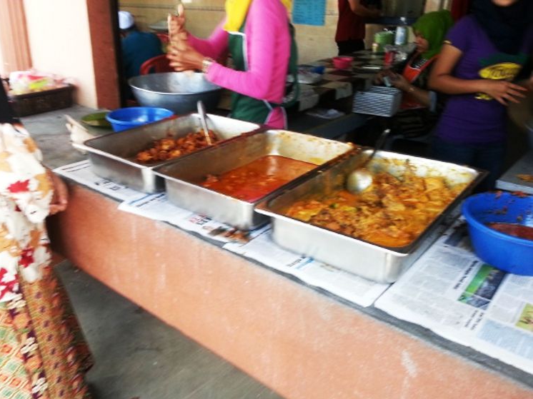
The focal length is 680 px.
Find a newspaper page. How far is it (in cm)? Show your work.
Position in the image: (309, 268)
Endpoints: (228, 243), (377, 297)
Span in pixels = sqrt((377 - 228)^2 + (297 - 243)^2) = 158 px
Physical span ≈ 35.1 cm
Depth = focal length * physical span / span in pixels = 680 * 35.1 / 158 = 151.1 cm
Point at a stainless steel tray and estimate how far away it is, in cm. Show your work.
Position in the image: (352, 246)
Endpoints: (273, 238), (483, 175)
Span in pixels = sqrt((483 - 273)^2 + (238 - 175)^2) = 219 px
Physical span ≈ 49.0 cm
Depth = focal length * physical span / span in pixels = 680 * 49.0 / 219 = 152.1 cm
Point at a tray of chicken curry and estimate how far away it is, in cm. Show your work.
Position in the image: (369, 213)
Endpoints: (273, 233), (481, 179)
Span in pixels = sqrt((481 - 273)^2 + (233 - 179)^2) = 215 px
Physical span ≈ 51.2 cm
Depth = focal length * physical span / span in pixels = 680 * 51.2 / 215 = 161.9 cm
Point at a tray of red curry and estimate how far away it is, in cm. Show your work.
Position in the image: (246, 173)
Endpoints: (168, 197), (353, 145)
Span in pixels = sqrt((353 - 168)^2 + (197 - 145)^2) = 192 px
Physical span ≈ 54.4 cm
Depth = focal length * physical span / span in pixels = 680 * 54.4 / 192 = 192.7 cm
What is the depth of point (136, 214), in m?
1.79
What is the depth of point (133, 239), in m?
1.88
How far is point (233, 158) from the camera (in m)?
1.99
